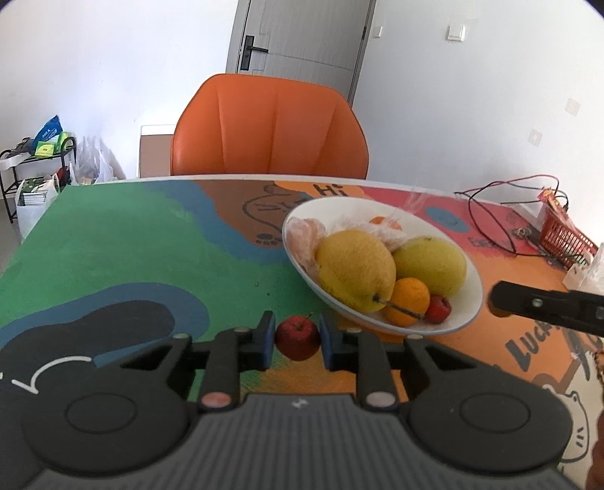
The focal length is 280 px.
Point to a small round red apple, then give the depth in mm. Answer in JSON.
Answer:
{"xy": [297, 337], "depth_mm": 122}

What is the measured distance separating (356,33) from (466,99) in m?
1.048

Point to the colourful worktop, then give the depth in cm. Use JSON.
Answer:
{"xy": [131, 245], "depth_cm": 24.9}

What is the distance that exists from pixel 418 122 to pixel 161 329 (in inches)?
56.01

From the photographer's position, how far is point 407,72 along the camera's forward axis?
1205 millimetres

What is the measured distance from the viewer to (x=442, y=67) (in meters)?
0.971

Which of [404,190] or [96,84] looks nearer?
[404,190]

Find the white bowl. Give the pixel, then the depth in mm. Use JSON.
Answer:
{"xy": [468, 313], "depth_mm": 203}

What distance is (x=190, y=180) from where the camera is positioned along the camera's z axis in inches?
15.36

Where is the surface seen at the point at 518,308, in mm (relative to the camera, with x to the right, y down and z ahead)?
(134, 35, 129)

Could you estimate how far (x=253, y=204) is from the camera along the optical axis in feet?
1.180

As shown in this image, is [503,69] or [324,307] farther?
[503,69]

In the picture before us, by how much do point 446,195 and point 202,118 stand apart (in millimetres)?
587

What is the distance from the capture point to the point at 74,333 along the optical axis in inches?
6.08

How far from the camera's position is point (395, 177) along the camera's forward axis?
4.640 feet

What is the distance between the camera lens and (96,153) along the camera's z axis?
1263mm

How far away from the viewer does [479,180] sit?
91.3 centimetres

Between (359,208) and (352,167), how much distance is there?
0.374m

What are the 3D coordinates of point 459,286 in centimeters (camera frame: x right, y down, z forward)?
(14.9, 3.3, 22.8)

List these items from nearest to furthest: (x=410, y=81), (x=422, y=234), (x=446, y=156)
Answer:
1. (x=422, y=234)
2. (x=446, y=156)
3. (x=410, y=81)
